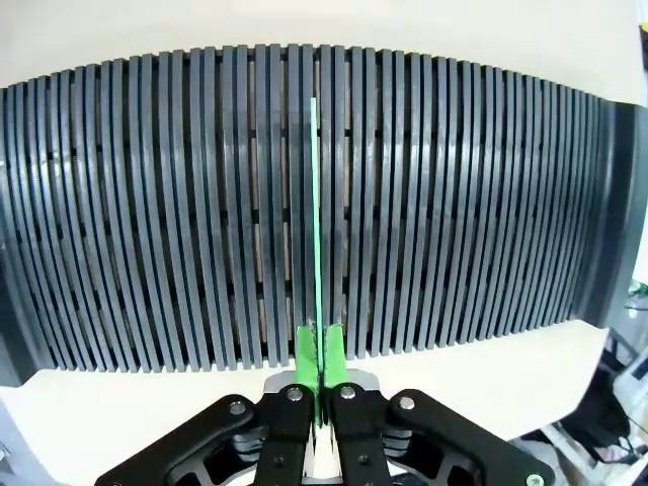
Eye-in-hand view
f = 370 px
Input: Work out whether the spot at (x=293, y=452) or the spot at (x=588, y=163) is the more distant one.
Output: That's the spot at (x=588, y=163).
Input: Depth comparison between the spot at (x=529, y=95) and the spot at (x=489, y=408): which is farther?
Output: I think the spot at (x=489, y=408).
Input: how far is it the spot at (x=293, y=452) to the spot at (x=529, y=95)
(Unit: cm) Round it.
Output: Just about 22 centimetres.
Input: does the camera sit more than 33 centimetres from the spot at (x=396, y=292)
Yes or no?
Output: No
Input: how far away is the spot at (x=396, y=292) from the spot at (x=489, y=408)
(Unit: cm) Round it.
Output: About 17 centimetres, straight-line.
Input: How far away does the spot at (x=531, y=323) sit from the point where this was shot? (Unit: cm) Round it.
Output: The camera is 24 centimetres from the spot at (x=531, y=323).
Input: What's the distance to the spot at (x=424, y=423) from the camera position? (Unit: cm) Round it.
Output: About 9 centimetres.
